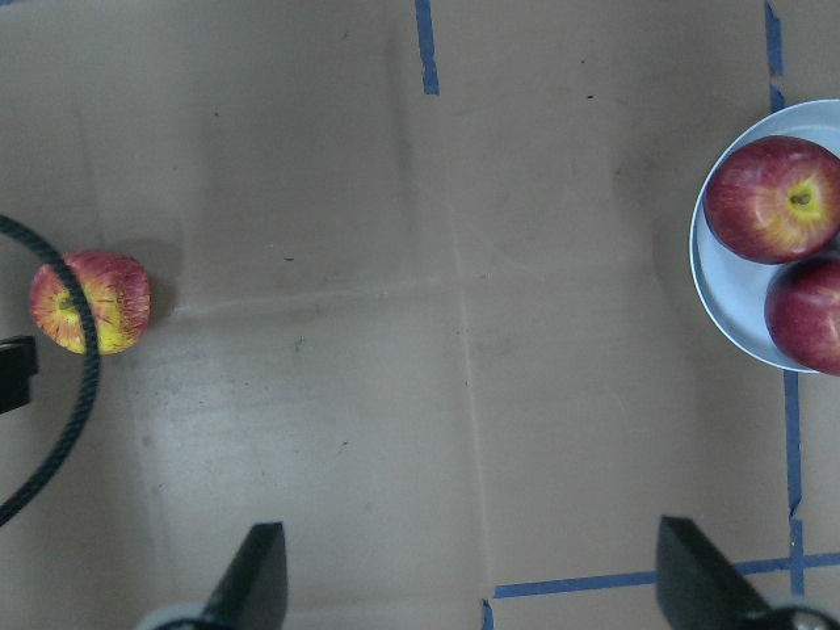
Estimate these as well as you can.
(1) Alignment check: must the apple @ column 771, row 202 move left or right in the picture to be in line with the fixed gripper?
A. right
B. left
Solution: B.
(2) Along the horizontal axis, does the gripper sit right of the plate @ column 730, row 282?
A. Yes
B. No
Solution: B.
